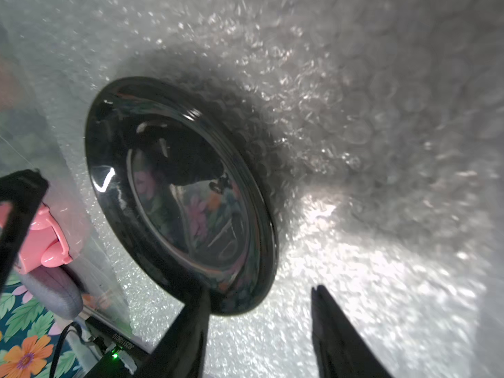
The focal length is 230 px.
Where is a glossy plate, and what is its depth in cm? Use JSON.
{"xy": [180, 198], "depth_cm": 13.9}
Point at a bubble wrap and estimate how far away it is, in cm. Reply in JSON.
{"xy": [354, 68], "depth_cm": 8.9}
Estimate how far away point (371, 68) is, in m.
0.09
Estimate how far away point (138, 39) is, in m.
0.13
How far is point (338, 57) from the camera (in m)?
0.09
